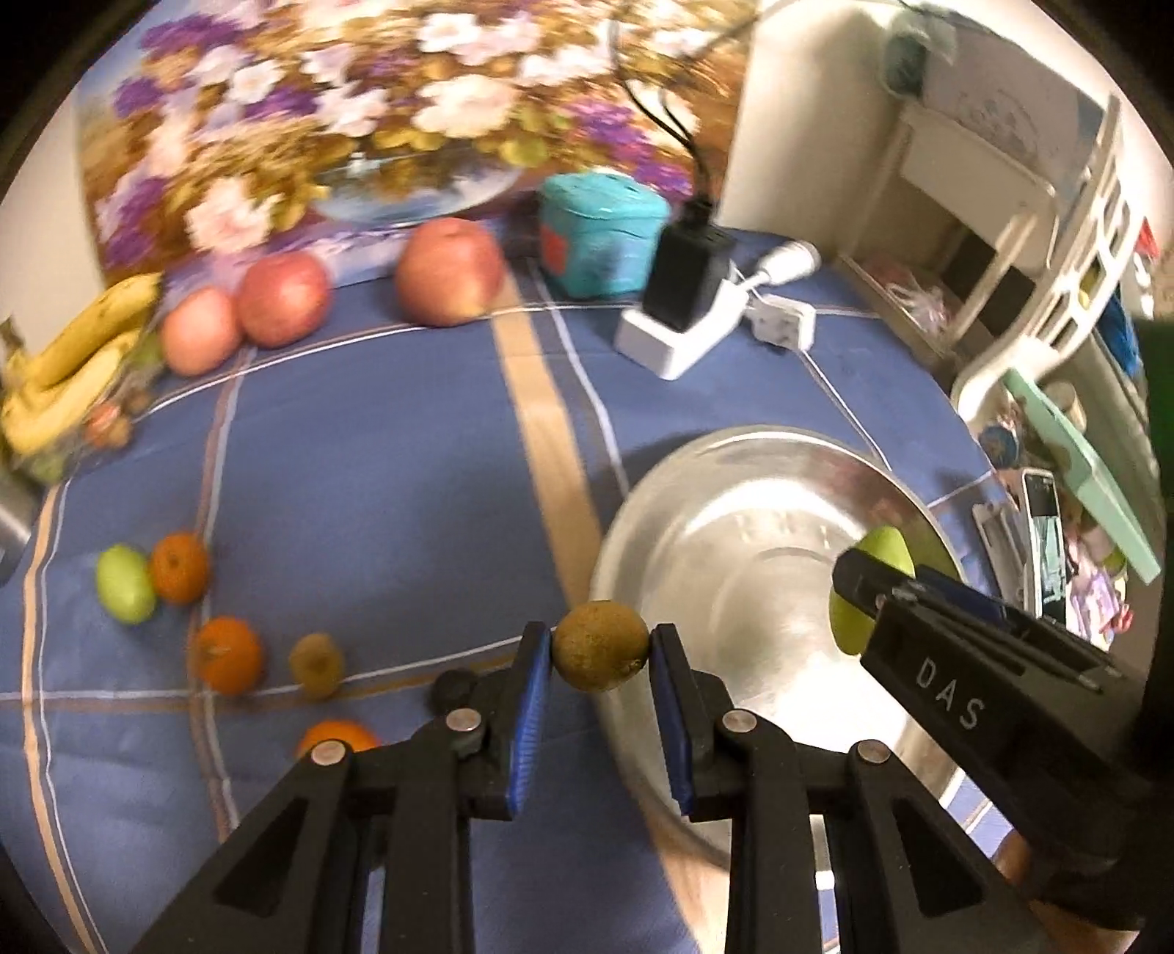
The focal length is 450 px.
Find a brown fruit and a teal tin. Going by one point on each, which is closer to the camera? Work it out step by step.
Brown fruit: at (601, 641), depth ≈ 11.1 cm
Teal tin: at (601, 223), depth ≈ 26.1 cm
Comparison: 11.1 < 26.1
Closer: brown fruit
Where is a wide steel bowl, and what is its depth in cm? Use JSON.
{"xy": [727, 541], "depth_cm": 23.1}
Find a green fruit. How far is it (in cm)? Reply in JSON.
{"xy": [886, 544], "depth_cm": 15.1}
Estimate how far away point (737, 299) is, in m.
0.31
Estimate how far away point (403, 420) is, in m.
0.24
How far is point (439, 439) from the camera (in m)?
0.23
